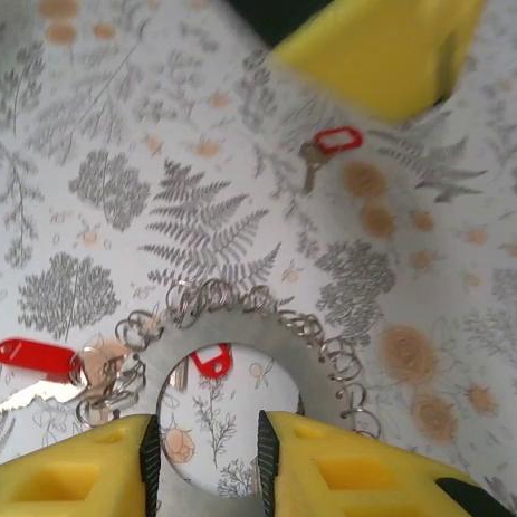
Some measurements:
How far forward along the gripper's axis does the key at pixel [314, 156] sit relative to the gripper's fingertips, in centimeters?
29.8
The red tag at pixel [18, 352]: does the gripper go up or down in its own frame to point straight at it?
down
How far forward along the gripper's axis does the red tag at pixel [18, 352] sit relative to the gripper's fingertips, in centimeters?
14.2
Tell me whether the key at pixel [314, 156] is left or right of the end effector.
right
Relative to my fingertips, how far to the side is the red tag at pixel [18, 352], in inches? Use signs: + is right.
-4.3
